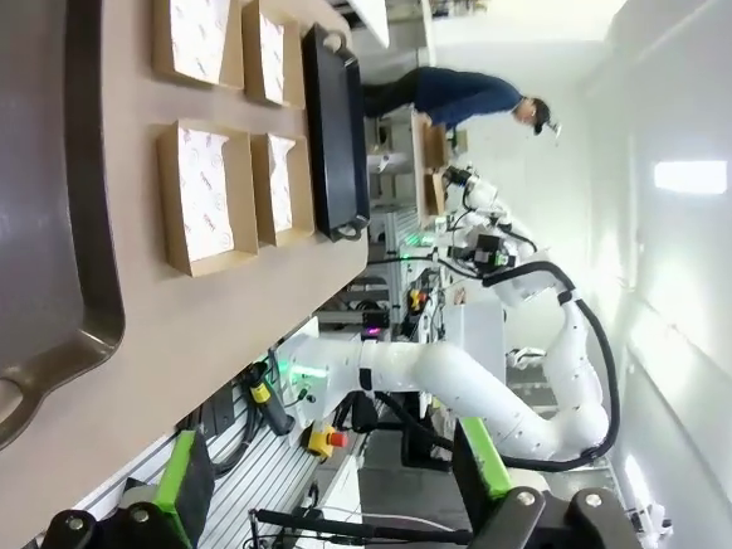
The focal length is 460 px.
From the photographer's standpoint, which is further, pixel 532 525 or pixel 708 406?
pixel 708 406

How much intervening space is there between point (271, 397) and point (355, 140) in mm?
557

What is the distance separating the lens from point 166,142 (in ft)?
1.235

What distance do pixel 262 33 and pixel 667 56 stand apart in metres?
3.245

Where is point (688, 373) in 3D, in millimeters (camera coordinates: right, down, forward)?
(2119, 626, 2414)

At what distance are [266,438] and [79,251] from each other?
0.680 meters

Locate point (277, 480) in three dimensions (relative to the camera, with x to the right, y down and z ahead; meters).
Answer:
(-0.189, 0.445, 0.906)

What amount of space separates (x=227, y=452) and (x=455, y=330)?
204.6cm

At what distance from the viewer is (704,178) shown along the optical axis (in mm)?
2223

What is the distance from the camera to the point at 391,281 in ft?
7.913

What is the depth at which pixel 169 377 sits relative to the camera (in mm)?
394

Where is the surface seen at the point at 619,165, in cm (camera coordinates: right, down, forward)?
(236.9, -101.8, 373.2)

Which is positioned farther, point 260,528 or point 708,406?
point 708,406

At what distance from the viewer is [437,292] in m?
2.955

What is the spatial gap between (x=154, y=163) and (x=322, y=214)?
1.339 feet

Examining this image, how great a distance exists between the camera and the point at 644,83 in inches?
116.95

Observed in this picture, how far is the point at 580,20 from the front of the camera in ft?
11.324

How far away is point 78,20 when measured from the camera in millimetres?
252

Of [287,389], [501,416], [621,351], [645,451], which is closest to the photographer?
[501,416]

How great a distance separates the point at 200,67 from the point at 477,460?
46.4 centimetres

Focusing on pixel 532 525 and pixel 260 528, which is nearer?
pixel 532 525

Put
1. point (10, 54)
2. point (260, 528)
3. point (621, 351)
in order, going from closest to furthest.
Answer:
point (10, 54) < point (260, 528) < point (621, 351)

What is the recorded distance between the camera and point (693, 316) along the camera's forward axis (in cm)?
240.9
